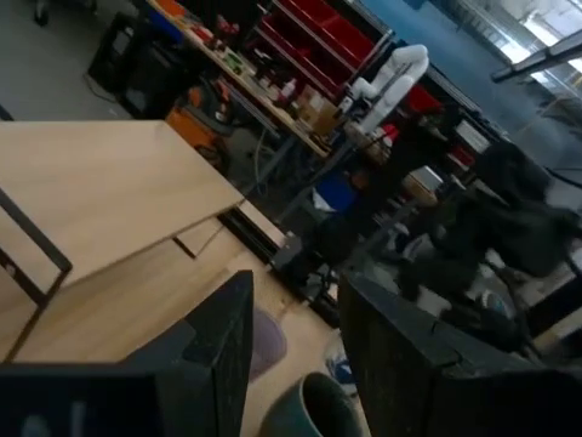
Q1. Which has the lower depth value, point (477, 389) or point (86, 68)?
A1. Comparing how far point (477, 389) and point (86, 68) are from the camera, the nearer is point (477, 389).

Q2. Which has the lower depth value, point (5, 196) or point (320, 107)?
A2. Comparing how far point (5, 196) and point (320, 107) are from the camera, the nearer is point (5, 196).

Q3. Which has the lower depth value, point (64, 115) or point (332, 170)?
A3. Comparing how far point (64, 115) and point (332, 170) are from the camera, the nearer is point (64, 115).

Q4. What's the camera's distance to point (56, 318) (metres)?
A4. Looking through the camera, point (56, 318) is about 0.43 m away.

